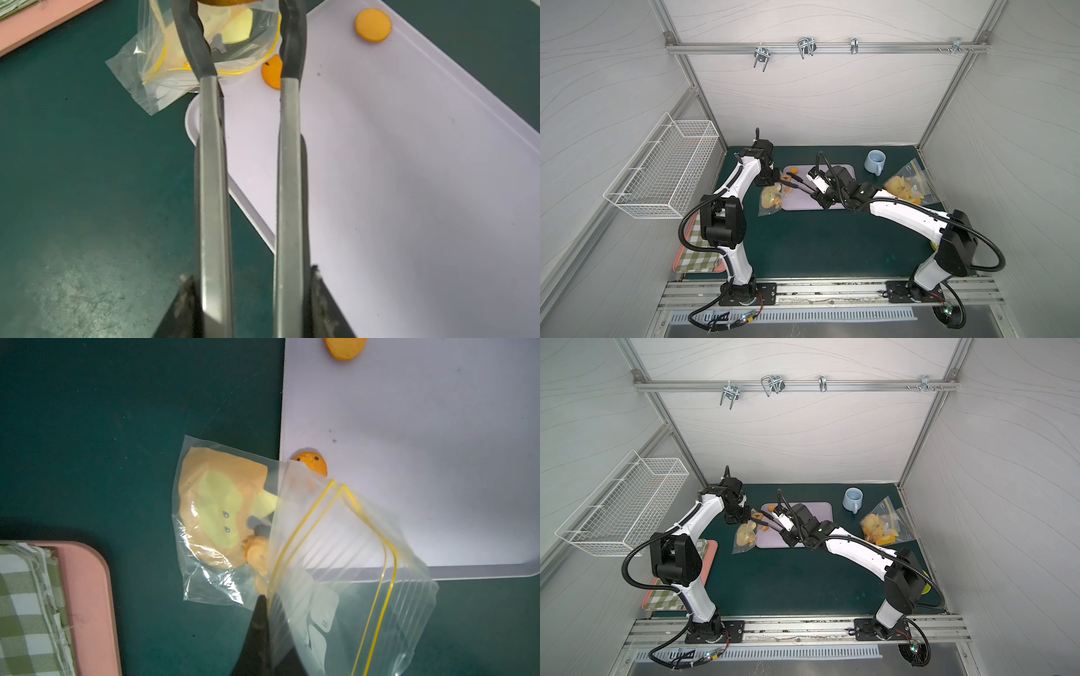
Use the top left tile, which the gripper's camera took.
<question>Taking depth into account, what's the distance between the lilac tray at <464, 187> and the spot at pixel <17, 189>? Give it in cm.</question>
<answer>They're about 43.7 centimeters apart.</answer>
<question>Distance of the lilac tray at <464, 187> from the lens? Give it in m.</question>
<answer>0.321 meters or so.</answer>
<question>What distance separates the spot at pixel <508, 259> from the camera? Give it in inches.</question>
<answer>Somewhere near 12.1 inches.</answer>
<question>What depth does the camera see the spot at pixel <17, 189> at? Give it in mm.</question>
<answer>Roughly 290 millimeters from the viewpoint.</answer>
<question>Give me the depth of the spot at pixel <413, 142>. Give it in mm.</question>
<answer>Looks like 330 millimeters.</answer>
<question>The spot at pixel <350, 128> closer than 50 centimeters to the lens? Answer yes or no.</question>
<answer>Yes.</answer>
